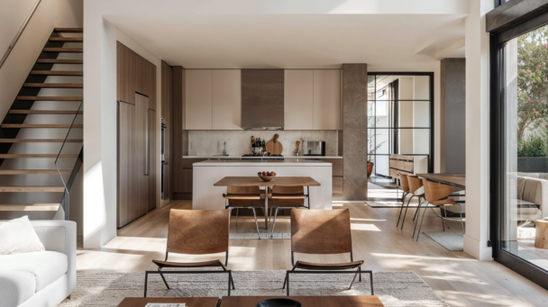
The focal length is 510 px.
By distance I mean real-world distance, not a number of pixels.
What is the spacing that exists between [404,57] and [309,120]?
241cm

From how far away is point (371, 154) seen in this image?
11.5 m

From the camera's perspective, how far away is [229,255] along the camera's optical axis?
5.47 m

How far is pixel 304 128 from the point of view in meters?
10.5

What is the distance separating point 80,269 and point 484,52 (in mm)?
4611

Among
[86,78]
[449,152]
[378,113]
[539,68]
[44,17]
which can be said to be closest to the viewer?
[539,68]

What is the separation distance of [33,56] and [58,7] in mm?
1239

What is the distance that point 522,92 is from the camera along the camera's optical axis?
4706mm

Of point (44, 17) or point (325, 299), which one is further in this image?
point (44, 17)

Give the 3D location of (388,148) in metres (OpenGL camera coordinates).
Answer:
(2.50, 0.13, -11.19)

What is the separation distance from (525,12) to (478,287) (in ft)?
7.85

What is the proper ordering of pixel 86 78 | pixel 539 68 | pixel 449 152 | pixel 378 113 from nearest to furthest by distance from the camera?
1. pixel 539 68
2. pixel 86 78
3. pixel 449 152
4. pixel 378 113

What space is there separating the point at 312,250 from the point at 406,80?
285 inches

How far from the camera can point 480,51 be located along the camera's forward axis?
5.26m

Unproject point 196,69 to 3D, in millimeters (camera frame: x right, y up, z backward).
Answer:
(-1589, 1732, -10294)

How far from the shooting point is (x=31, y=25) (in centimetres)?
687

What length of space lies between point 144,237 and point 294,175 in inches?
97.5

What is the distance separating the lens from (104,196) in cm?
592

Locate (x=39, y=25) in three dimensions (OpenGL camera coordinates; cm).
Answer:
(-339, 185, -713)

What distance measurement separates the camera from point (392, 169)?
11.4 meters

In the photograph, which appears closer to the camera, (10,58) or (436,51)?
(10,58)

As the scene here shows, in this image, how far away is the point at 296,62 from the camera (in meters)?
9.51

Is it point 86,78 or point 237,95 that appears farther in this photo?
point 237,95
